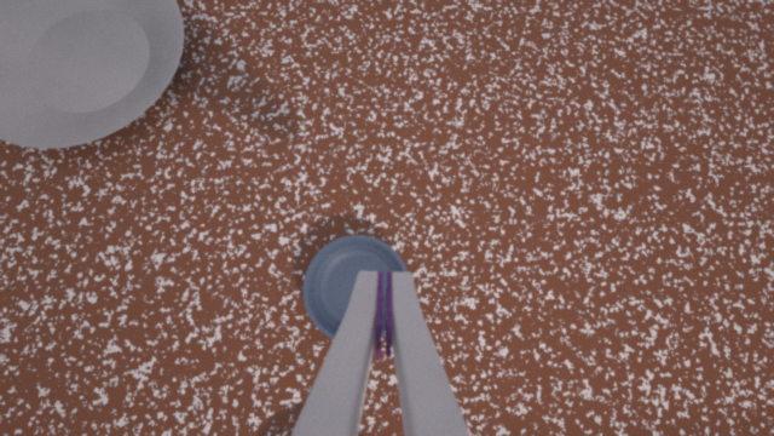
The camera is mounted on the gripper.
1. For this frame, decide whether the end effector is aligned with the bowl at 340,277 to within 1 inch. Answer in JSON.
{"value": false}
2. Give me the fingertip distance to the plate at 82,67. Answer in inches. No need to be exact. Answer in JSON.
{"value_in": 14}
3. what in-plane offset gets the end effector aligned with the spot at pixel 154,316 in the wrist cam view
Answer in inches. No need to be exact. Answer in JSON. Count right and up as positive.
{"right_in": -7, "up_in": -3}
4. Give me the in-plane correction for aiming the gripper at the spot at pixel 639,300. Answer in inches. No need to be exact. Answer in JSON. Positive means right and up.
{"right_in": 8, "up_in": -3}
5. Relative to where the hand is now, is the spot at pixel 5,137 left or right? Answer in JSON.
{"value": "left"}
